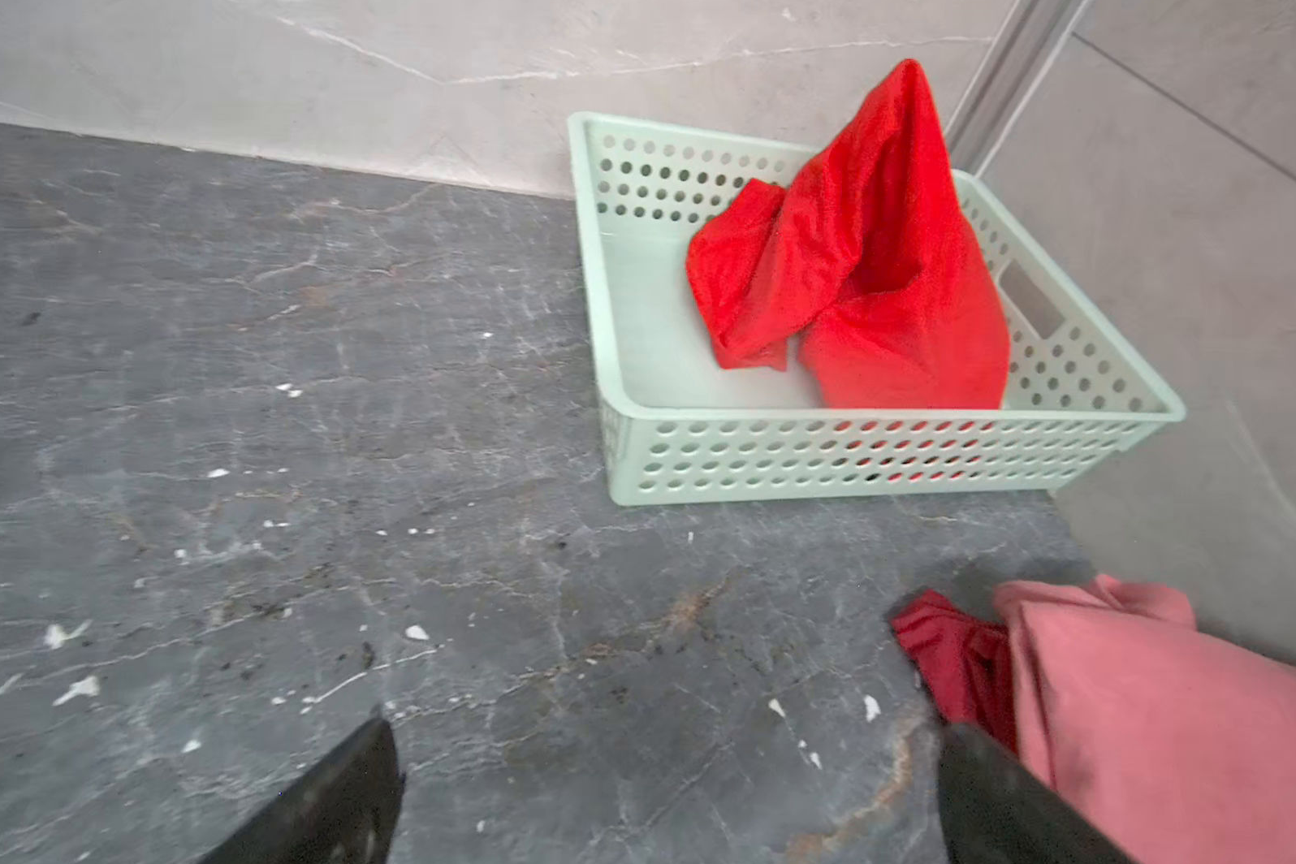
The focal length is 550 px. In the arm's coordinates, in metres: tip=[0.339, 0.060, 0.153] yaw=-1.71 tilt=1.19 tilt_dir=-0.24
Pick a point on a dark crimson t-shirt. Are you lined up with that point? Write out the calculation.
Dark crimson t-shirt: pixel (956, 662)
Spot straight below the gripper: (579, 847)
Offset right in the picture ~ 0.168 m
Offset up in the picture ~ 0.066 m
Picture right, in the arm's axes = (cos(yaw), sin(yaw)) = (cos(-1.71), sin(-1.71)) = (-0.139, -0.990)
Picture up, in the arm's axes = (-sin(yaw), cos(yaw)) = (0.990, -0.139)
Move = offset right * picture right + offset up * picture up = 0.168 * (-0.139, -0.990) + 0.066 * (0.990, -0.139) = (0.042, -0.175) m
New position = tip + move = (0.339, 0.060) + (0.042, -0.175) = (0.381, -0.115) m
Distance to move = sqrt(0.042**2 + (-0.175)**2) = 0.180 m
Lined up (within 0.02 m)? 0.180 >= 0.02, so no
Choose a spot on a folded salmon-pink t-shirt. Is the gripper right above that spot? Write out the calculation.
Folded salmon-pink t-shirt: pixel (1242, 755)
Spot straight below the gripper: (579, 847)
Offset right in the picture ~ 0.243 m
Offset up in the picture ~ 0.023 m
Picture right, in the arm's axes = (cos(yaw), sin(yaw)) = (cos(-1.71), sin(-1.71)) = (-0.139, -0.990)
Picture up, in the arm's axes = (-sin(yaw), cos(yaw)) = (0.990, -0.139)
Move = offset right * picture right + offset up * picture up = 0.243 * (-0.139, -0.990) + 0.023 * (0.990, -0.139) = (-0.011, -0.244) m
New position = tip + move = (0.339, 0.060) + (-0.011, -0.244) = (0.328, -0.184) m
Distance to move = sqrt((-0.011)**2 + (-0.244)**2) = 0.244 m
Lined up (within 0.02 m)? 0.244 >= 0.02, so no
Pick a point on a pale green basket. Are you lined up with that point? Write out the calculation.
Pale green basket: pixel (855, 460)
Spot straight below the gripper: (579, 847)
Offset right in the picture ~ 0.128 m
Offset up in the picture ~ 0.156 m
Picture right, in the arm's axes = (cos(yaw), sin(yaw)) = (cos(-1.71), sin(-1.71)) = (-0.139, -0.990)
Picture up, in the arm's axes = (-sin(yaw), cos(yaw)) = (0.990, -0.139)
Move = offset right * picture right + offset up * picture up = 0.128 * (-0.139, -0.990) + 0.156 * (0.990, -0.139) = (0.137, -0.148) m
New position = tip + move = (0.339, 0.060) + (0.137, -0.148) = (0.476, -0.088) m
Distance to move = sqrt(0.137**2 + (-0.148)**2) = 0.202 m
Lined up (within 0.02 m)? 0.202 >= 0.02, so no
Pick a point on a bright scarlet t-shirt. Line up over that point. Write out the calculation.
Bright scarlet t-shirt: pixel (861, 282)
Spot straight below the gripper: (579, 847)
Offset right in the picture ~ 0.147 m
Offset up in the picture ~ 0.275 m
Picture right, in the arm's axes = (cos(yaw), sin(yaw)) = (cos(-1.71), sin(-1.71)) = (-0.139, -0.990)
Picture up, in the arm's axes = (-sin(yaw), cos(yaw)) = (0.990, -0.139)
Move = offset right * picture right + offset up * picture up = 0.147 * (-0.139, -0.990) + 0.275 * (0.990, -0.139) = (0.252, -0.184) m
New position = tip + move = (0.339, 0.060) + (0.252, -0.184) = (0.591, -0.124) m
Distance to move = sqrt(0.252**2 + (-0.184)**2) = 0.312 m
Lined up to begin with (within 0.02 m)? 0.312 >= 0.02, so no
